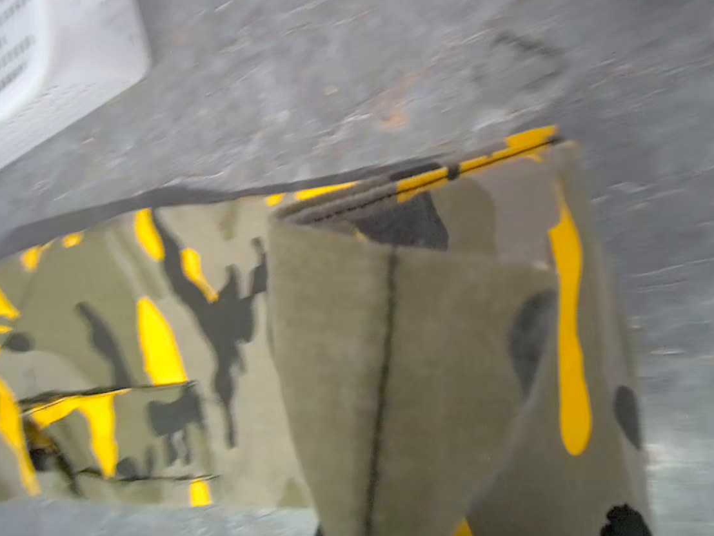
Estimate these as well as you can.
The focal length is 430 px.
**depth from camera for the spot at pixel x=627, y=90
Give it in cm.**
It's about 21.7 centimetres away.

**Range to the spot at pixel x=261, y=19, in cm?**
Somewhere near 29.3 centimetres.

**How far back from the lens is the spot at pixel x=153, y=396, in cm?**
I'd say 37.1 centimetres.

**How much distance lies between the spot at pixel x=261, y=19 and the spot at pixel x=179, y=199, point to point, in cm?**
Around 14.1 centimetres, point to point.

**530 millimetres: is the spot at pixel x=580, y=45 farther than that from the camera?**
Nope

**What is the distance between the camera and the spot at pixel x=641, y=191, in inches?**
The spot at pixel x=641, y=191 sits about 8.7 inches away.

